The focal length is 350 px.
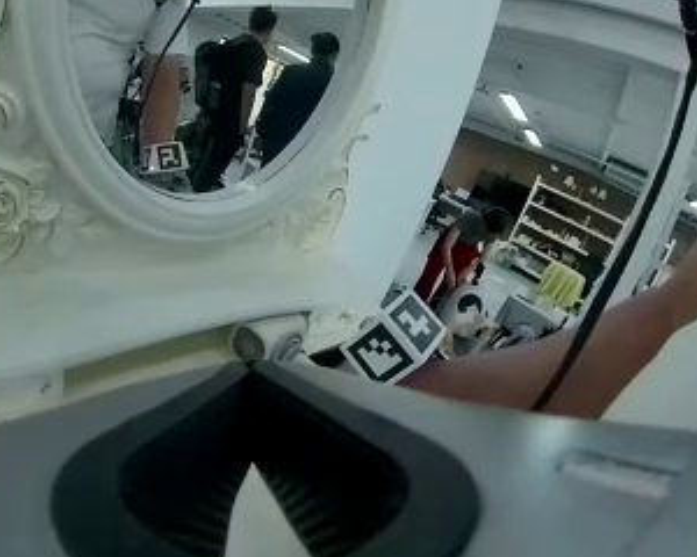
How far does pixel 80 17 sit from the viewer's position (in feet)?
0.668

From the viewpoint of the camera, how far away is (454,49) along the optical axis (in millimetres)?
806

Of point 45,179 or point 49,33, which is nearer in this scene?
point 49,33

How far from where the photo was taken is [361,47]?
52.0 centimetres

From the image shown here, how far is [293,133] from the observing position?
1.814 ft

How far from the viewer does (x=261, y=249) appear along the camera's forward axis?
1.902 feet

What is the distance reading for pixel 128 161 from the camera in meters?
0.329

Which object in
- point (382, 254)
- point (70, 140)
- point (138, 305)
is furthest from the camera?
point (382, 254)

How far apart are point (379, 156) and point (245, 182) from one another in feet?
1.121

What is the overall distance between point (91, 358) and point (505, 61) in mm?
4683

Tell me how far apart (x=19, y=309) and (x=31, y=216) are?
0.098 metres

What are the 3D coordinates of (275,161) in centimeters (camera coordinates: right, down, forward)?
(-11.4, -19.1, 54.5)

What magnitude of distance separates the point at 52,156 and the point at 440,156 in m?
1.061

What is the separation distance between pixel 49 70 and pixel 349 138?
0.486m

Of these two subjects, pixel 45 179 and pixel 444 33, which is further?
pixel 444 33

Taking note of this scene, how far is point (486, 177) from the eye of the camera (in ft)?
17.614

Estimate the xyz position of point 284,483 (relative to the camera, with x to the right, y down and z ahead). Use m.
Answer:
(-0.016, 0.063, 0.103)

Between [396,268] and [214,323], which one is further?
[396,268]

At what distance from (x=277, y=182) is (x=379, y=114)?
26.5cm

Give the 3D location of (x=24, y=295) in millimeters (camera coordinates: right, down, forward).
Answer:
(-326, 36, 267)

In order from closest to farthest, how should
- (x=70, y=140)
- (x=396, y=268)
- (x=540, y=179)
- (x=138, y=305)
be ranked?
(x=70, y=140) < (x=138, y=305) < (x=396, y=268) < (x=540, y=179)

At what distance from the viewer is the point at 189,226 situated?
0.426m

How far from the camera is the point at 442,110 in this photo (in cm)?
92.1
